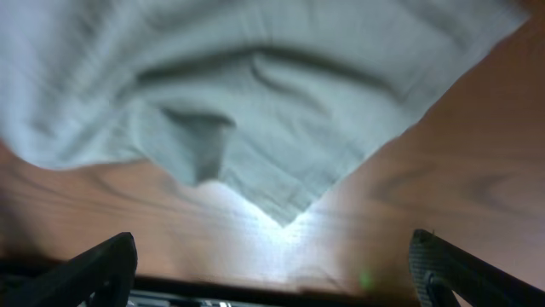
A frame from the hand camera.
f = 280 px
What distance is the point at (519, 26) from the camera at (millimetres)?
218 millimetres
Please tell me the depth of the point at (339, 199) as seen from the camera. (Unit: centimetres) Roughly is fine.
30 centimetres
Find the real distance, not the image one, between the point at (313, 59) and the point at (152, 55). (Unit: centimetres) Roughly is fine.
15 centimetres
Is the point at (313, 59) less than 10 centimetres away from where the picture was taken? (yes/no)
no
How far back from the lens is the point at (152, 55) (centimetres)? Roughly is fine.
26 centimetres
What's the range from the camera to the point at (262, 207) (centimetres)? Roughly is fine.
32 centimetres
